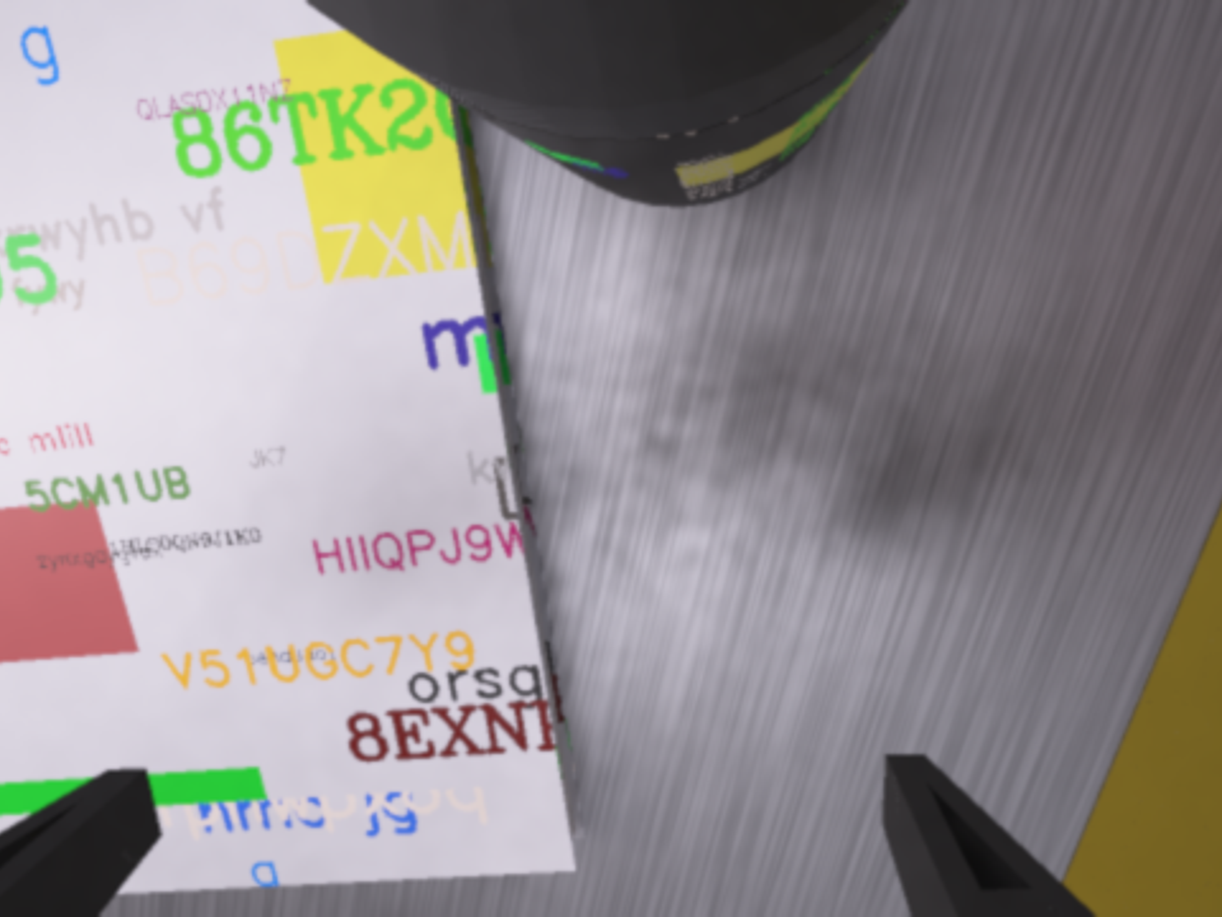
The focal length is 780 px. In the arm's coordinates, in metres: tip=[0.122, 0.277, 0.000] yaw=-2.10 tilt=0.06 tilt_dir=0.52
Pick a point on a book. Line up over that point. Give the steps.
Book: pixel (192, 452)
Spot straight below the gripper: (593, 599)
Error right in the image ≈ -0.067 m
Error up in the image ≈ 0.031 m
Image right, in the arm's axes = (cos(yaw), sin(yaw)) = (cos(-2.10), sin(-2.10)) = (-0.505, -0.863)
Image up, in the arm's axes = (-sin(yaw), cos(yaw)) = (0.863, -0.505)
Move = error right × image right + error up × image up = -0.067 × (-0.505, -0.863) + 0.031 × (0.863, -0.505) = (0.061, 0.042) m
Goal = tip + move = (0.122, 0.277) + (0.061, 0.042) = (0.183, 0.319) m
Length of the move = √(0.061² + 0.042²) = 0.074 m
Lined up to begin with (within 0.02 m)? 0.074 ≥ 0.02, so no
